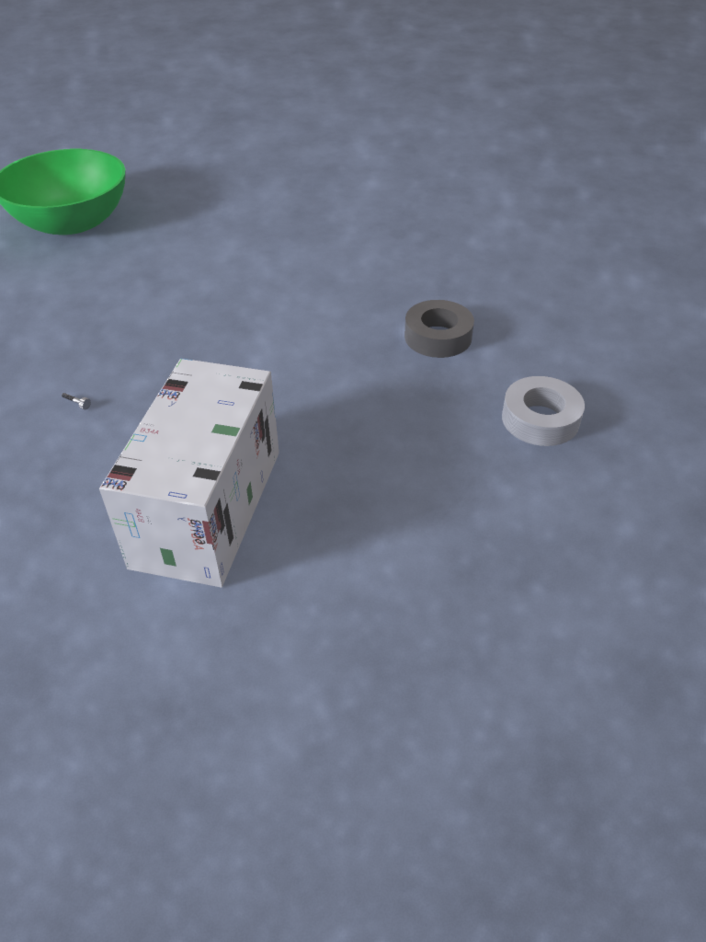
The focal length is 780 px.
From the camera's viewpoint, the farther of the bowl at x=61, y=188 and the bolt at x=82, y=402 is the bowl.
Point x=415, y=788 sits 40.9 cm from the camera.
As far as I can tell, the box at x=194, y=472 is 46.1 cm from the camera.
The camera is separated from point x=67, y=119 by 102.0 cm.
